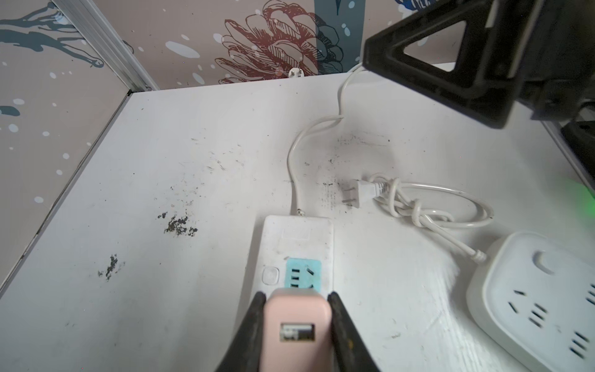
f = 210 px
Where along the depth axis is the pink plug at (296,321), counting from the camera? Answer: 7.6 centimetres.
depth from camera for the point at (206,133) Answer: 36.1 centimetres.
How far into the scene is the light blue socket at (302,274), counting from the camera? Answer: 20.2 centimetres.
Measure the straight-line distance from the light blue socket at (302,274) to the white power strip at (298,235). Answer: 3.6 centimetres.
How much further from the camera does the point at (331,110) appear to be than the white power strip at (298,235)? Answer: 12.3 centimetres.
